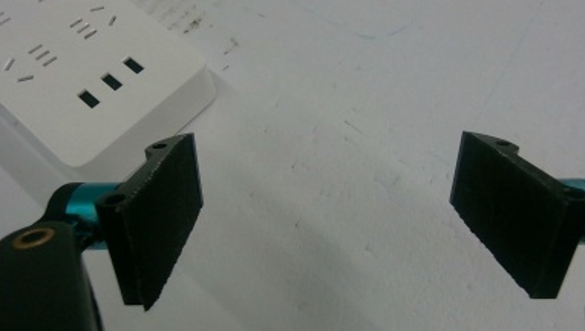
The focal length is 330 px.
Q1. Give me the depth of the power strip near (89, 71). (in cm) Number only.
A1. 17.3

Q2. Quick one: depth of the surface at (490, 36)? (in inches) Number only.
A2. 9.1

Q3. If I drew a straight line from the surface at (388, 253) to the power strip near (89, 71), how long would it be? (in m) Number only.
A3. 0.179

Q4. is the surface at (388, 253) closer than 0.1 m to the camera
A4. no

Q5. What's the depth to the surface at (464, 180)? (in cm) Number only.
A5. 10.0

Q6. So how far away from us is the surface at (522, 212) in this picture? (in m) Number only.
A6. 0.079

